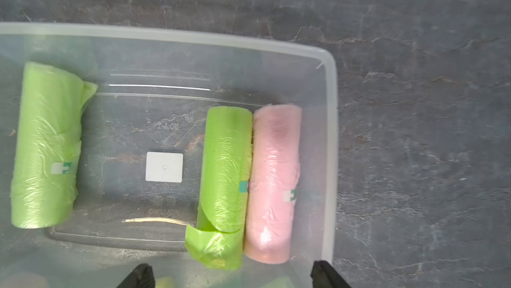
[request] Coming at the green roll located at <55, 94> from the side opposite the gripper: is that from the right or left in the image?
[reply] Left.
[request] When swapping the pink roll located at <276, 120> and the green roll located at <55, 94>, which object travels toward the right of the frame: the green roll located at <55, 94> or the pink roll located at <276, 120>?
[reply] The green roll.
